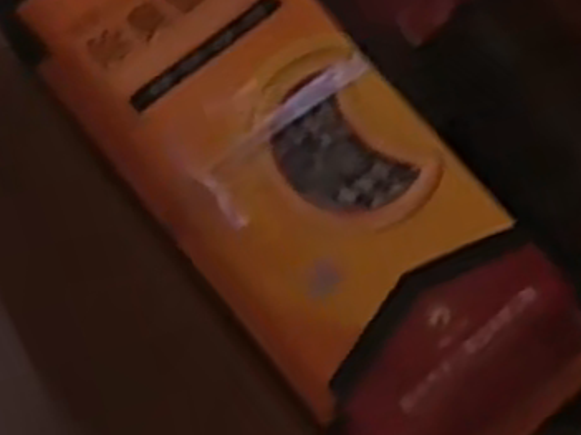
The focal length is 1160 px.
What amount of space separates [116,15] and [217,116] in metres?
0.07

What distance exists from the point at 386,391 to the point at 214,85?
148 millimetres

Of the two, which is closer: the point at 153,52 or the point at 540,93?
the point at 153,52

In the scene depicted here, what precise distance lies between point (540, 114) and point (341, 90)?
0.490 ft

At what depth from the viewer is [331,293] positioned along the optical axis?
0.48m

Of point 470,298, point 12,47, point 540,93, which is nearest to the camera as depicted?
point 470,298

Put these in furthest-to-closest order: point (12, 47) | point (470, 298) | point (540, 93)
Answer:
point (540, 93), point (12, 47), point (470, 298)

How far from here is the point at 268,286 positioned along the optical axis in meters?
0.48

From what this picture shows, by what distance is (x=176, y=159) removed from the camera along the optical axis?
1.607 ft

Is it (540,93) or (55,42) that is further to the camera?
(540,93)

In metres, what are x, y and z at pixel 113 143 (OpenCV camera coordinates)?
(-0.078, -0.033, 0.509)

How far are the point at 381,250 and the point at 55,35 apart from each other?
0.17 m

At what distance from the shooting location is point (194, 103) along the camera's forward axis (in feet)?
1.62

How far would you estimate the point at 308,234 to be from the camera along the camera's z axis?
0.48 meters

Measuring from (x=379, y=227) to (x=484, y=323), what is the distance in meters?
0.06

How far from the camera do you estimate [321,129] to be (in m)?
0.50

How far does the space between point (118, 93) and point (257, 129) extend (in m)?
0.06

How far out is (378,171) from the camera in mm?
497

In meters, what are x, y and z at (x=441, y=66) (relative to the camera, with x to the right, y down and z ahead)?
(0.080, -0.080, 0.612)

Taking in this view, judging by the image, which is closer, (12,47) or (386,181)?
(386,181)

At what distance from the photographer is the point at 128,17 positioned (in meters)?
0.51

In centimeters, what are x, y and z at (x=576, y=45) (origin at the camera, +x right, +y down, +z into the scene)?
(14.6, -8.8, 59.0)

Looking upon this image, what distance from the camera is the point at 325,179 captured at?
1.616 ft
